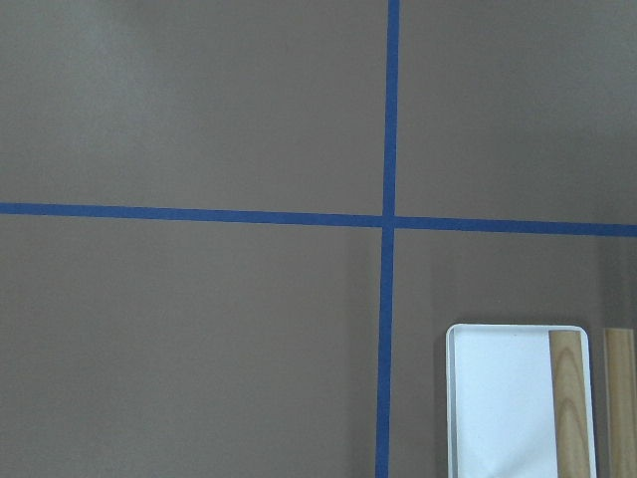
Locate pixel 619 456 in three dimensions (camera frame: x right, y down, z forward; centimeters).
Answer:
(16.4, 11.8, 25.1)

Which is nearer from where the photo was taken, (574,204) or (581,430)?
(581,430)

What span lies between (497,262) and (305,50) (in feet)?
0.808

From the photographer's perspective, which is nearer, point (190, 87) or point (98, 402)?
point (98, 402)

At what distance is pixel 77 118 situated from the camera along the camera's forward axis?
41.4 cm

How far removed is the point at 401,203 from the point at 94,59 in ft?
1.011

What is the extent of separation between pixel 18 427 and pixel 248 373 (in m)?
0.193

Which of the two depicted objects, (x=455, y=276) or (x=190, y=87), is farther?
(x=190, y=87)

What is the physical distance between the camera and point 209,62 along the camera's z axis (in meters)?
0.415

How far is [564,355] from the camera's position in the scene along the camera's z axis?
0.762 feet

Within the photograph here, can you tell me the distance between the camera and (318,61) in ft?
1.342

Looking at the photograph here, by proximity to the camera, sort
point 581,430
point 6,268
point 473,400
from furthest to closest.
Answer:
1. point 6,268
2. point 473,400
3. point 581,430

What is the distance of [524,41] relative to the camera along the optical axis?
1.314 ft

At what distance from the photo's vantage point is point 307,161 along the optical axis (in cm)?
39.6

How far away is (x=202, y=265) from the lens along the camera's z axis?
0.387 meters

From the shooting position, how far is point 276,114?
404 mm

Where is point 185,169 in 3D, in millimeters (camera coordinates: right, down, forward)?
(-115, -62, 401)

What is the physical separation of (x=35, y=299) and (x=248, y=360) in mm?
190

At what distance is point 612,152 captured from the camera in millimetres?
381

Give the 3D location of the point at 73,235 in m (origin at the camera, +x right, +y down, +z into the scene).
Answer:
(-0.211, -0.005, 0.397)

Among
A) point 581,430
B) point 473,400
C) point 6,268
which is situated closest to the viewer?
point 581,430

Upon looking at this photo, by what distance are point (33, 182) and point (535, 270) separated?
1.422 ft

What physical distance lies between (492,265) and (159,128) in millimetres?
306
